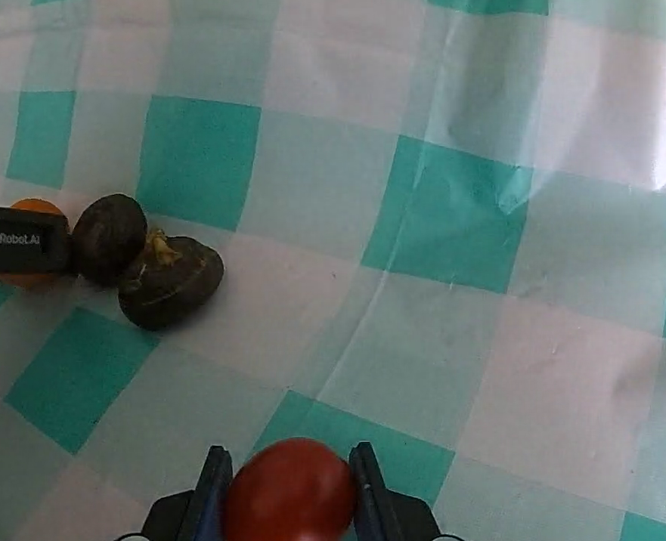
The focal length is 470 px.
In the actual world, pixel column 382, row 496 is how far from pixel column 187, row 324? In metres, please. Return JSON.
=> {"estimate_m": 0.108}
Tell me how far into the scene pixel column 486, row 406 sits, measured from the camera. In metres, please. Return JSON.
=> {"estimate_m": 0.131}
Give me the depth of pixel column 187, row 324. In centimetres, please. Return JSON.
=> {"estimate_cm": 17.0}
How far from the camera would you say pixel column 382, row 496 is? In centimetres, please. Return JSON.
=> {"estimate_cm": 9.0}
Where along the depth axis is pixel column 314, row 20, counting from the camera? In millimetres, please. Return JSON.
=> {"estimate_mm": 173}
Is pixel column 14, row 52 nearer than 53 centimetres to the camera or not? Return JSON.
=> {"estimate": true}
